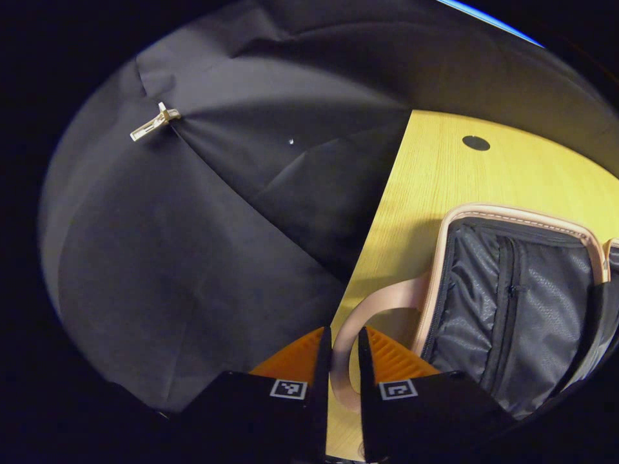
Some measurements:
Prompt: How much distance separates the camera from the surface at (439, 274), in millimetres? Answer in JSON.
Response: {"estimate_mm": 131}

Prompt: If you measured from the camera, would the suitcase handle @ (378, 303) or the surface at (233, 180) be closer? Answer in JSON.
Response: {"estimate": "suitcase handle @ (378, 303)"}

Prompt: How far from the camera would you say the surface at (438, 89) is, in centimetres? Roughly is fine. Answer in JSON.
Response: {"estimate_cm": 26}

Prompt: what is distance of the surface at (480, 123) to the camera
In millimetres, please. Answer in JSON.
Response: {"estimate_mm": 274}

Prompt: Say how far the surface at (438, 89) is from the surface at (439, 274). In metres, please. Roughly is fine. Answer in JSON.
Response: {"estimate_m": 0.42}

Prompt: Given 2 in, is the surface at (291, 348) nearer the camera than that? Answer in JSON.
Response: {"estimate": false}

